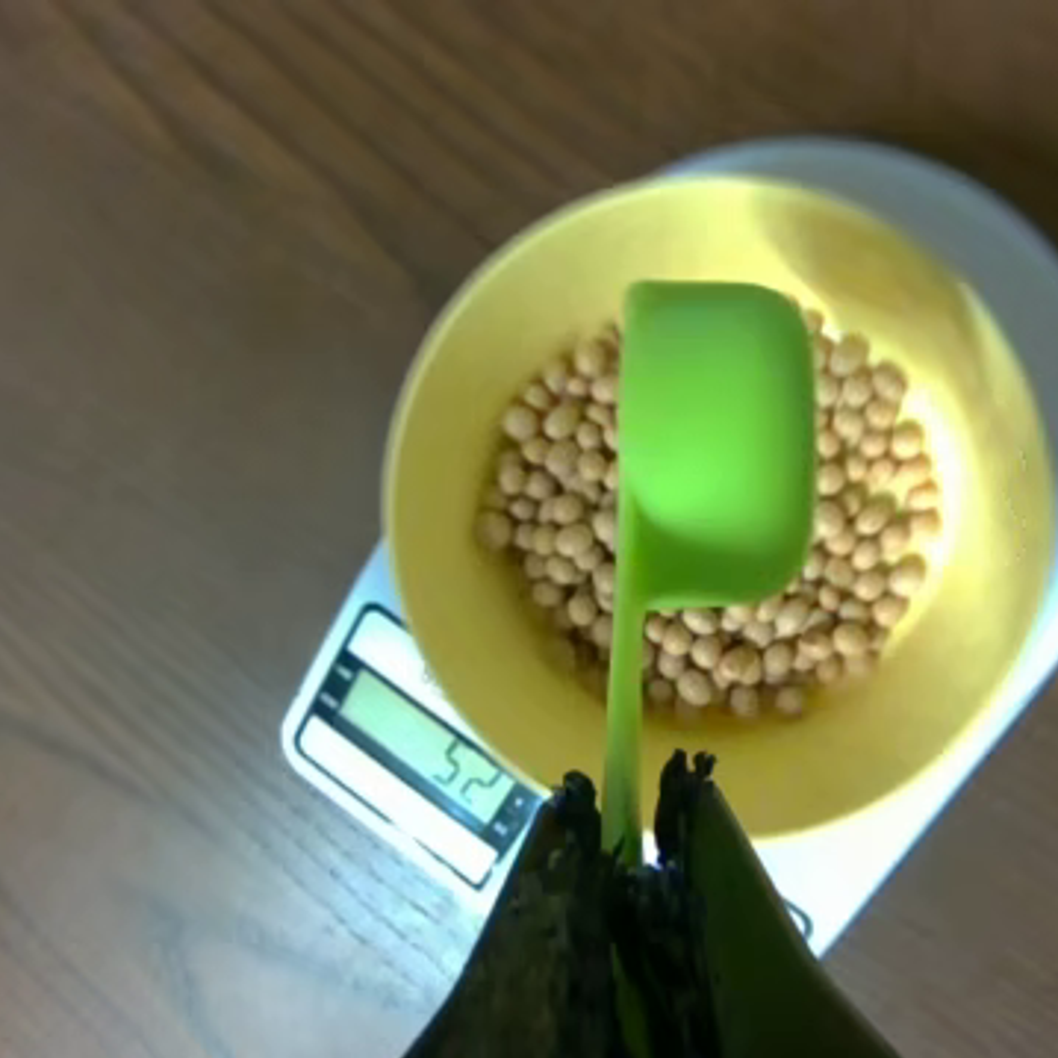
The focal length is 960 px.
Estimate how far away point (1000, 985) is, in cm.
24.7
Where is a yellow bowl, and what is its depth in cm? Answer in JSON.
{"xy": [767, 234], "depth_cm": 17.2}
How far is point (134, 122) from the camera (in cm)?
27.5
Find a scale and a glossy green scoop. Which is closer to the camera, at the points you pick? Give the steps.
Scale: at (381, 747), depth ~ 26.0 cm
Glossy green scoop: at (714, 349), depth ~ 11.6 cm
Depths: 11.6 < 26.0
Answer: glossy green scoop
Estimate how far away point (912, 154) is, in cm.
22.9
